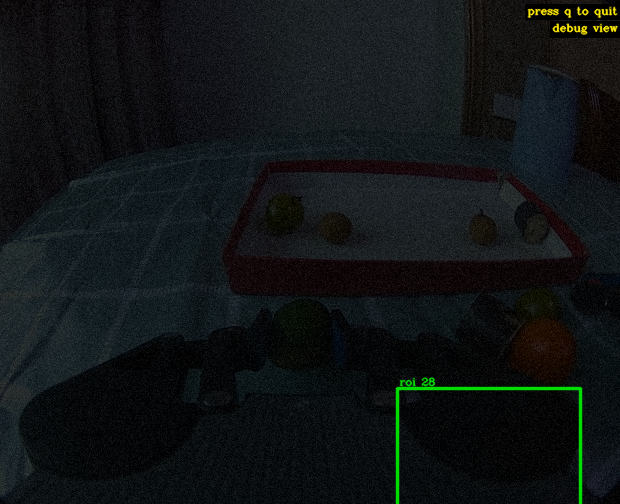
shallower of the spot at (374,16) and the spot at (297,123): spot at (374,16)
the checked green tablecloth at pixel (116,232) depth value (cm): 27.2
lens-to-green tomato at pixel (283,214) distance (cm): 24.0
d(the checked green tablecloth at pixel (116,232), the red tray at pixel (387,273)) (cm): 27.9
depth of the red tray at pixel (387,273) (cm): 17.8
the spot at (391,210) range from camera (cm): 28.6
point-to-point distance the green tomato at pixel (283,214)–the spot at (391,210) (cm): 11.7
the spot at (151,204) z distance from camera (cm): 32.4
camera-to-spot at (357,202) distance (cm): 30.3
